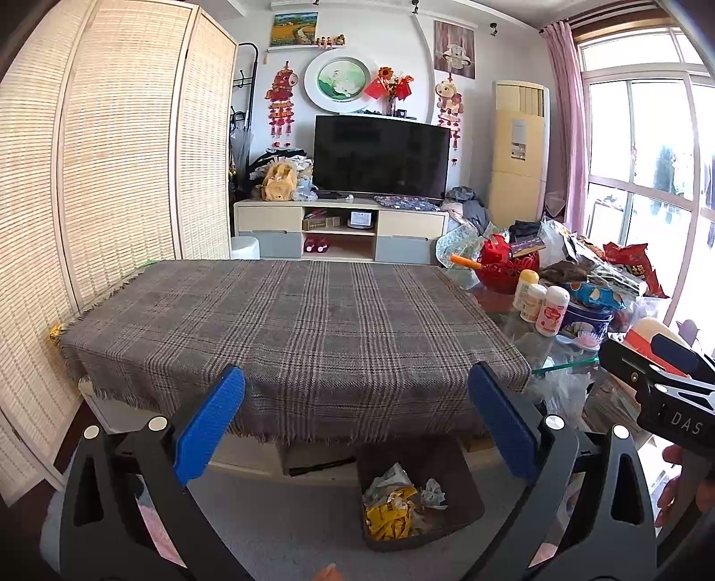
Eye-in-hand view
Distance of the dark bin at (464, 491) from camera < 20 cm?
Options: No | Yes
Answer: No
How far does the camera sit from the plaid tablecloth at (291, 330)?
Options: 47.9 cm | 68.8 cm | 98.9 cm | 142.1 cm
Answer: 47.9 cm
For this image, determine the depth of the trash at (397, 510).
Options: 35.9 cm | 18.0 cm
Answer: 35.9 cm
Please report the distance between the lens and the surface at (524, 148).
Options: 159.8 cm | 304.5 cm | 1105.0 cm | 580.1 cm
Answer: 159.8 cm
